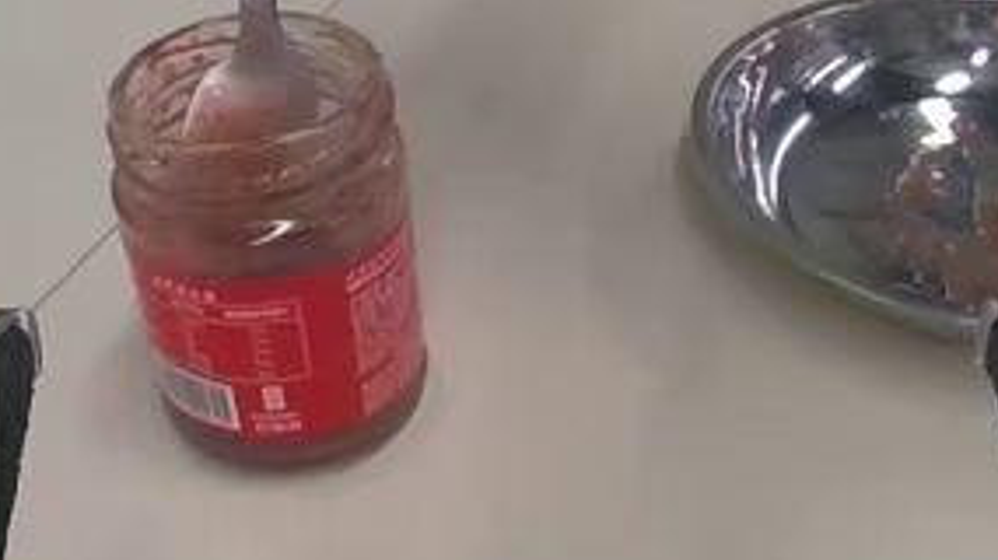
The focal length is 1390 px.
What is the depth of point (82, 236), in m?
0.364
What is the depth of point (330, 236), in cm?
27.2
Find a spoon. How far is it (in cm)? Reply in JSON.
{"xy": [253, 96], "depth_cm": 27.6}
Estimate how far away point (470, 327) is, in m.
0.330
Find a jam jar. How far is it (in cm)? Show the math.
Pixel: (271, 246)
Opposite edges: (126, 255), (408, 225)
Span in pixels = √((408 − 126)² + (255 − 225)²) = 284 px
True span ≈ 5.7 cm
Distance from the camera = focal length × true span / span in pixels = 1390 × 5.7 / 284 = 27.9 cm
